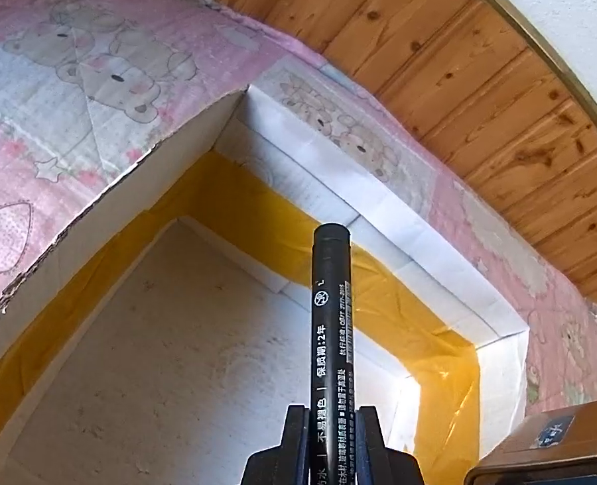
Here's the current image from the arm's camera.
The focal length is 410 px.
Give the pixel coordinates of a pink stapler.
I don't see the pink stapler anywhere in the frame.
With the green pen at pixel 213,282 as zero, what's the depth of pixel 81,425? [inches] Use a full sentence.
There isn't a green pen in this view.
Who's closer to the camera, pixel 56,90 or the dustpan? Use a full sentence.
I can't find the dustpan in this picture.
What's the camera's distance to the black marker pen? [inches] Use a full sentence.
The estimated depth of the black marker pen from the camera is 4.8 inches.
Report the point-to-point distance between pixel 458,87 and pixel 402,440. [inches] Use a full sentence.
The vector from pixel 458,87 to pixel 402,440 has a length of 17.9 inches.
